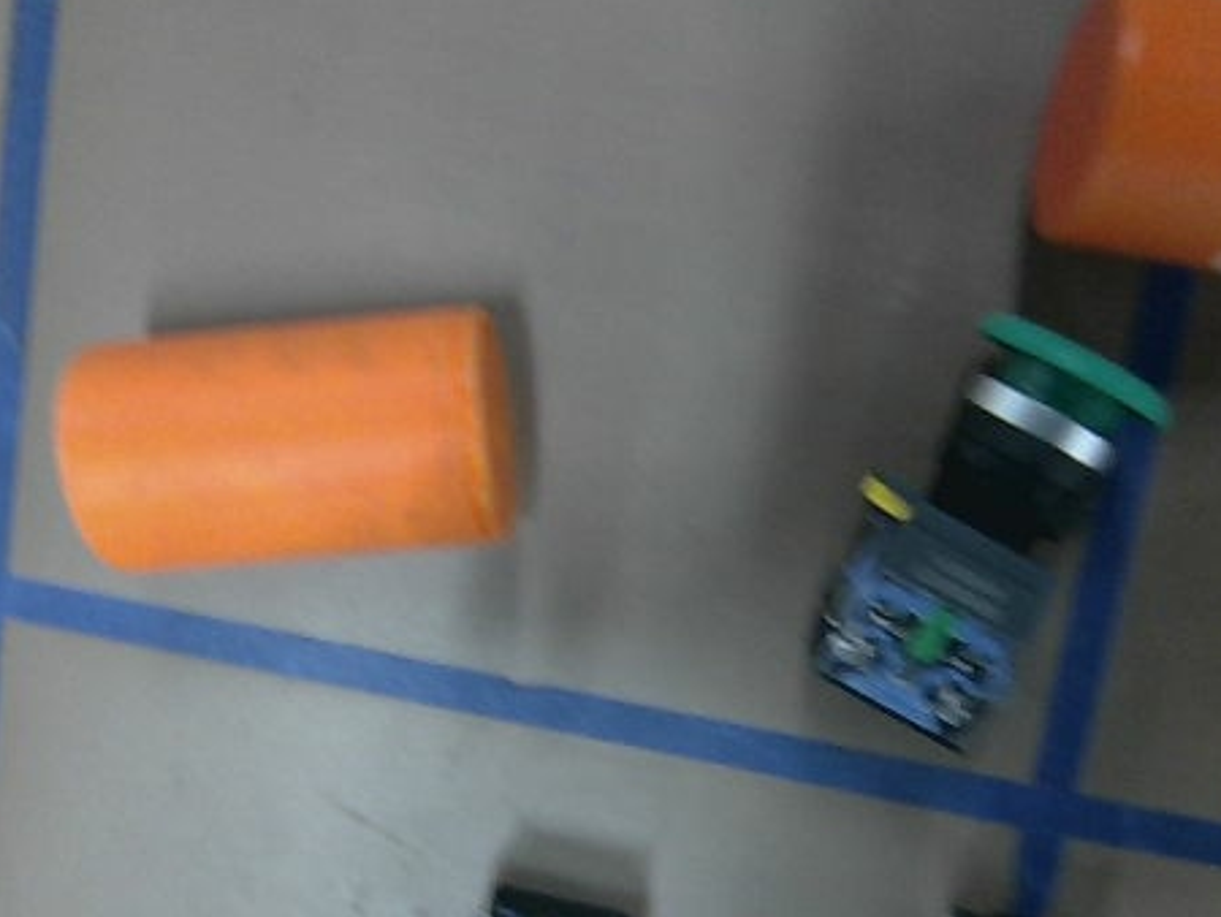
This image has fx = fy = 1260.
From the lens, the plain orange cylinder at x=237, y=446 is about 237 millimeters away.
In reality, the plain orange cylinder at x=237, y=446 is 44 millimeters wide.
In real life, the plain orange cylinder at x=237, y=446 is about 87 millimeters long.
